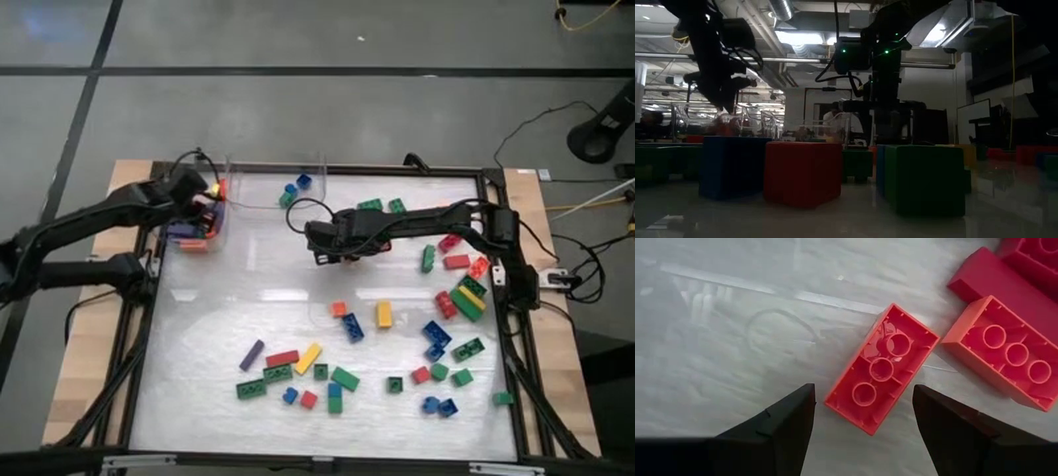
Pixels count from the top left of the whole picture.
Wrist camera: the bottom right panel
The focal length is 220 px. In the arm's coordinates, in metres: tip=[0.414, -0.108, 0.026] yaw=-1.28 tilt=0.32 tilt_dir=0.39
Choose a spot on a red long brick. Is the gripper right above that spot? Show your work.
Red long brick: pixel (881, 367)
Spot straight below the gripper: (865, 391)
Error right in the image ≈ 0.009 m
Error up in the image ≈ 0.012 m
Image right, in the arm's axes = (cos(yaw), sin(yaw)) = (cos(-1.28), sin(-1.28)) = (0.287, -0.958)
Image up, in the arm's axes = (-sin(yaw), cos(yaw)) = (0.958, 0.287)
Move = error right × image right + error up × image up = 0.009 × (0.287, -0.958) + 0.012 × (0.958, 0.287) = (0.014, -0.005) m
New position = tip + move = (0.414, -0.108) + (0.014, -0.005) = (0.428, -0.113) m
Length of the move = √(0.014² + (-0.005)²) = 0.015 m
Lined up (within 0.02 m)? 0.015 < 0.02, so yes
